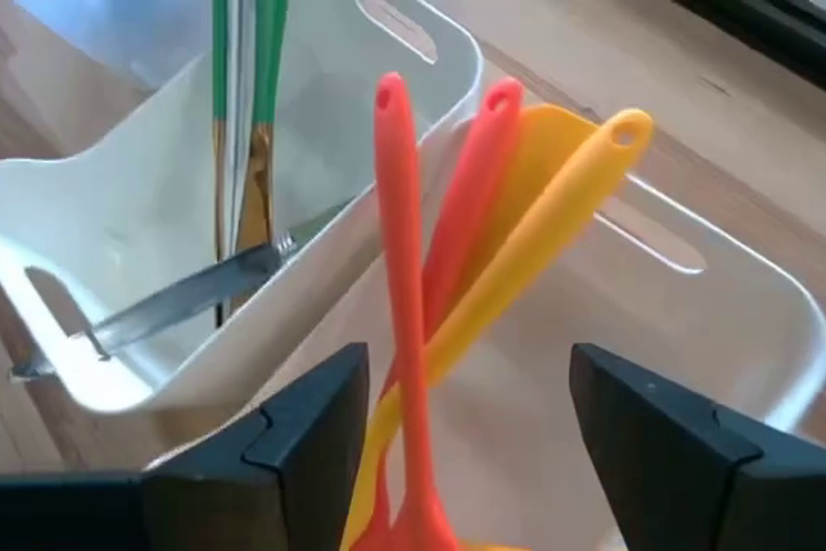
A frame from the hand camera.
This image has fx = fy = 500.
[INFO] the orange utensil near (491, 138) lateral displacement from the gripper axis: Right 0.4 inches.
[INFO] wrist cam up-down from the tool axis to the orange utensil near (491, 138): Up 1.6 inches.
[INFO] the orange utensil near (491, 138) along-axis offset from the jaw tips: 3.0 inches.
